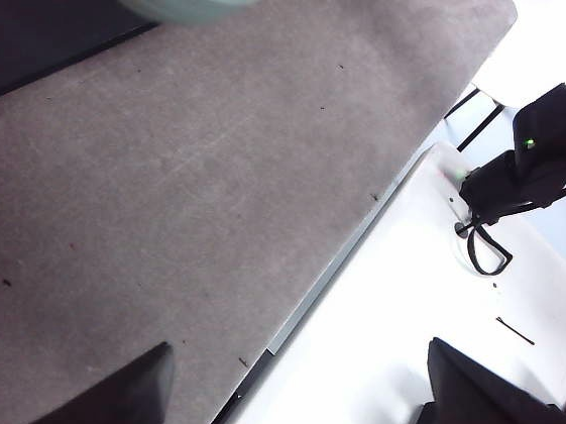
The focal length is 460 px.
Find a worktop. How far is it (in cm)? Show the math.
Position in the image: (175, 223)
Edge pixels: (51, 75), (316, 277)
Size in the image = √((316 - 51)² + (277 - 75)²) = 333 px
Actual size ≈ 25.2 cm
Distance = focal length · actual size / size in the image = 460 · 25.2 / 333 = 34.8 cm
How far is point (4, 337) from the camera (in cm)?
26.5
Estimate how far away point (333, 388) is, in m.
0.350
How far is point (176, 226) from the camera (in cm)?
34.1
